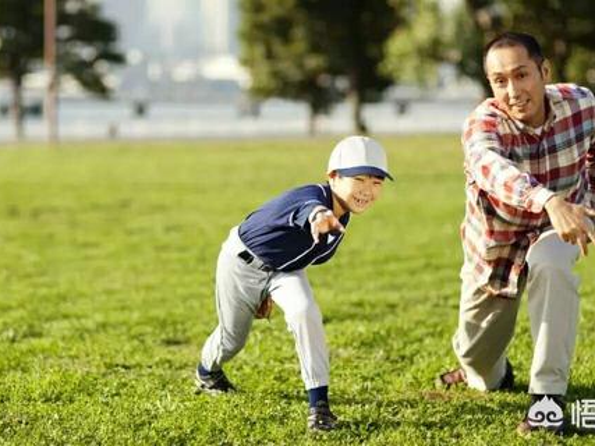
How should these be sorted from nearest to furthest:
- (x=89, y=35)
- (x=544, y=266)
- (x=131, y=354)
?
(x=544, y=266)
(x=131, y=354)
(x=89, y=35)

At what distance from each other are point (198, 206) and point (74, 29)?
3714cm

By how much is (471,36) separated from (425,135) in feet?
16.5

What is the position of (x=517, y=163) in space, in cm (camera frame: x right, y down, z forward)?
(111, -30, 558)

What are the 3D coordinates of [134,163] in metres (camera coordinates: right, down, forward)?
(-4.67, -1.69, 31.35)

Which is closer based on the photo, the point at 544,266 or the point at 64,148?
the point at 544,266

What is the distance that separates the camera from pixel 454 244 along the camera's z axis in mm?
13794

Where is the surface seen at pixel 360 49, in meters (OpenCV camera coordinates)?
(3.34, -9.26, 58.85)

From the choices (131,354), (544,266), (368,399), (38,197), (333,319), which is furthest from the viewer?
(38,197)

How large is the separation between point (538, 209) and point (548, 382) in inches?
39.3

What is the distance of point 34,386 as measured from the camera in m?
6.56

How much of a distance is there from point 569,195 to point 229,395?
2264 millimetres

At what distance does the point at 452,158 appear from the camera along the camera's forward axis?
32815 mm

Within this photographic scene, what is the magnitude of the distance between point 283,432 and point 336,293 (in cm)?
464

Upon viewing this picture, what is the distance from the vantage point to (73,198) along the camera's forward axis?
805 inches

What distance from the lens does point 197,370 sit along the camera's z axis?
6812 millimetres

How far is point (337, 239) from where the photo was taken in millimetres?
5622

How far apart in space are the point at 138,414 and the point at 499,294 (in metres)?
2.07

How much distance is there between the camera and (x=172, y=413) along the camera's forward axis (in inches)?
238

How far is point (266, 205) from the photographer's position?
5842 millimetres

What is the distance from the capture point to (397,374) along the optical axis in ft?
23.4

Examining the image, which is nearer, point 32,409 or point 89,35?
point 32,409

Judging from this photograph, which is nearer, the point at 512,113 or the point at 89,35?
the point at 512,113
